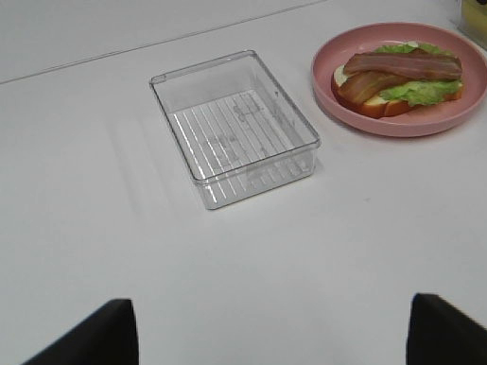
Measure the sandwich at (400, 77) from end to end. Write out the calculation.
Physical span ~ 15.2 cm
Edge pixels: (334, 95), (460, 61)
Apparent span = sqrt((460 - 334)**2 + (95 - 61)**2) = 131 px
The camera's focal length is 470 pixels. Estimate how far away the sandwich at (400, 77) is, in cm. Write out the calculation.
Depth = focal length * physical span / apparent span = 470 * 15.2 / 131 = 54.5 cm
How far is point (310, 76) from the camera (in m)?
0.612
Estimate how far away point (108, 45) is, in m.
0.688
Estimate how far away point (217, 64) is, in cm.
56.3
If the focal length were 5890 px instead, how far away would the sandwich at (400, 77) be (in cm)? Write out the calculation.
Depth = focal length * physical span / apparent span = 5890 * 15.2 / 131 = 683.4 cm
